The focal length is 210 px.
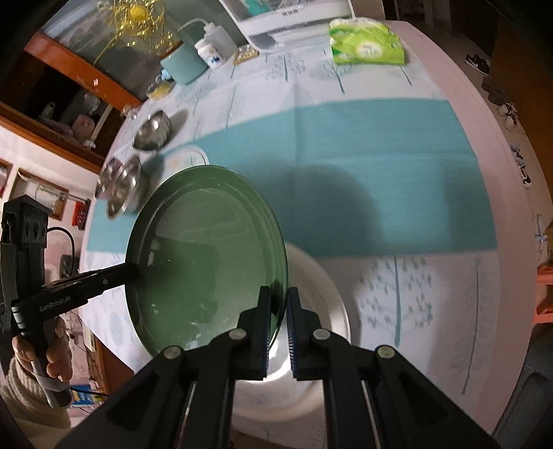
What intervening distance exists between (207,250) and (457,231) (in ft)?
0.812

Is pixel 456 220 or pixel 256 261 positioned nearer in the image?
pixel 256 261

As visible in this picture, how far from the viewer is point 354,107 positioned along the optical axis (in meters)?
0.246

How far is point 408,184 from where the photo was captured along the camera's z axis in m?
0.199

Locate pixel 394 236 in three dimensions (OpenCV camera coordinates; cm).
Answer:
(12.1, -0.1, 19.5)

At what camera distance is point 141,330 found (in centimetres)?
15.9

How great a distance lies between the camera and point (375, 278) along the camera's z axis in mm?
194

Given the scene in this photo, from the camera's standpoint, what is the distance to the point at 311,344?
7.6 centimetres

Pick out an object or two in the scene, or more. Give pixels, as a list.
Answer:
- tissue pack (366, 48)

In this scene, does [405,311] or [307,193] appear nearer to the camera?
[405,311]

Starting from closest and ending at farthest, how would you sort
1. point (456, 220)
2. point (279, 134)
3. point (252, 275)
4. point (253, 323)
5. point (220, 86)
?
point (253, 323) → point (252, 275) → point (456, 220) → point (279, 134) → point (220, 86)

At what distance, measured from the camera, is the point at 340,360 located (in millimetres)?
62

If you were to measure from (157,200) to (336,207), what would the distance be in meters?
0.185

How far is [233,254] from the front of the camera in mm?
147

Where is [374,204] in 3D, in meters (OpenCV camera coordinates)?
(0.106, -0.036, 0.211)

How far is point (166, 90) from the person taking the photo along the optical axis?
0.499 m

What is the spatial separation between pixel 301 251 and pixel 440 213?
0.161 meters

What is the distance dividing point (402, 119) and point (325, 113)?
0.364ft
